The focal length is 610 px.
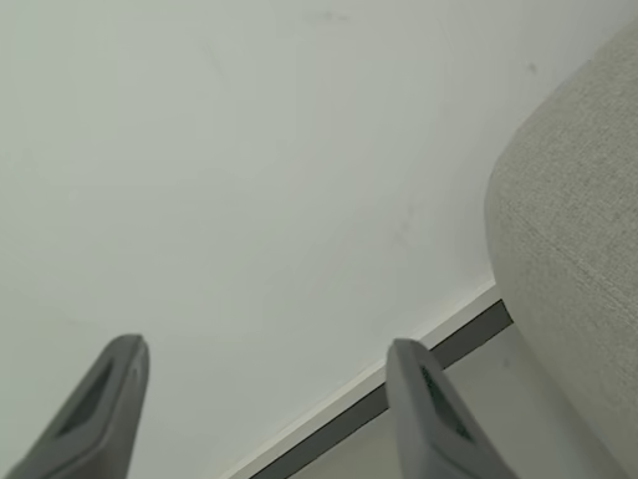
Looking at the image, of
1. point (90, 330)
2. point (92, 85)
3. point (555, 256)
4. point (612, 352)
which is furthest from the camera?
point (90, 330)

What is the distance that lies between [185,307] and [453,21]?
0.418 meters

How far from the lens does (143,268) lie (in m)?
0.682

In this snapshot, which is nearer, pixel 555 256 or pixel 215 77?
pixel 555 256

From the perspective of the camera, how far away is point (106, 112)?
2.001 feet

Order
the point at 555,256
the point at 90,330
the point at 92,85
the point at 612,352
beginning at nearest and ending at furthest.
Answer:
the point at 612,352
the point at 555,256
the point at 92,85
the point at 90,330

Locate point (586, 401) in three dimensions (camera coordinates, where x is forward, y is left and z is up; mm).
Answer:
(342, -150, -91)

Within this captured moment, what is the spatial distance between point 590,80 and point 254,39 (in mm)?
326

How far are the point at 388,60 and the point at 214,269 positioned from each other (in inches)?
11.40

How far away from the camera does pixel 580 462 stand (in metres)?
0.594

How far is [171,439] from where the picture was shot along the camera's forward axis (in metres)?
0.785

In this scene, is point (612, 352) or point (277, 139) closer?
point (612, 352)

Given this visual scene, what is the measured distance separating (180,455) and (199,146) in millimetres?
433

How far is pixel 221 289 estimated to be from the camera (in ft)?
2.321

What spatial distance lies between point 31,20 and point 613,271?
536mm

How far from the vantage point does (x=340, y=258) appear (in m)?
0.715

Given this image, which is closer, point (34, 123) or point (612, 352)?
point (612, 352)

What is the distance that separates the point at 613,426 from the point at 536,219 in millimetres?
124

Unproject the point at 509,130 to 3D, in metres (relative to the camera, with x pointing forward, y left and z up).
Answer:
(0.685, -0.201, 0.115)

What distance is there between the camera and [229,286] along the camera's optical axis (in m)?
0.708

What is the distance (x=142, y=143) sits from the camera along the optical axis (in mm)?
628

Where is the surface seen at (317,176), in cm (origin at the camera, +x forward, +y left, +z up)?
(67.1, 0.4, 6.7)

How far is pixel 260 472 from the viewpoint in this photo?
2.708 feet
